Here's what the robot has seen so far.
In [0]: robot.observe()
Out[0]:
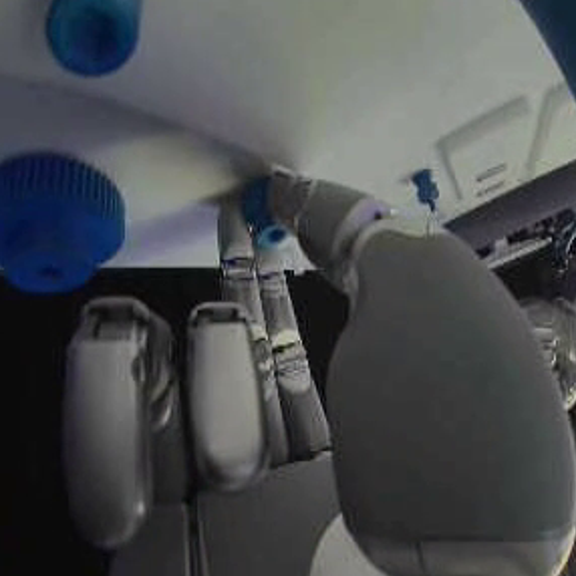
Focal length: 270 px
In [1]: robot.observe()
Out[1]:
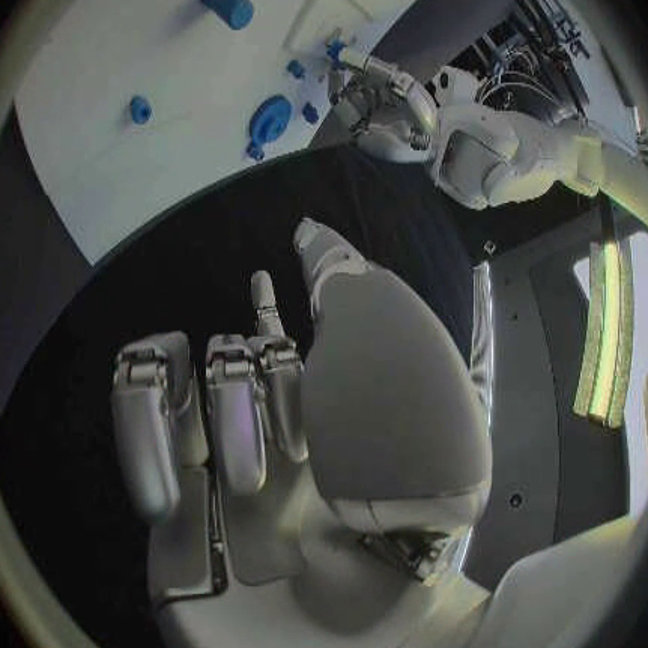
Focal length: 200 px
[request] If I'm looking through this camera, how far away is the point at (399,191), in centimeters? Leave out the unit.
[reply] 133.2
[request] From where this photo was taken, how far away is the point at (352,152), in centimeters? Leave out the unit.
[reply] 106.0
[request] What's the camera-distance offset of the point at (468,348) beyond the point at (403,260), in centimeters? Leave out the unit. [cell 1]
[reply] 41.7
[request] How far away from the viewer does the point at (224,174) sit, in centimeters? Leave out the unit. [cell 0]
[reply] 10.7
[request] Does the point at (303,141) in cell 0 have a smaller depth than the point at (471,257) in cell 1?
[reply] yes
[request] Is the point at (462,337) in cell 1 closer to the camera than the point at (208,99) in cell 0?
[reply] no
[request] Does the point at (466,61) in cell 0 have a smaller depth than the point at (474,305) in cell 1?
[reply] yes
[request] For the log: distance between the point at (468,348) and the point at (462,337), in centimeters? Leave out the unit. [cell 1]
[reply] 15.3
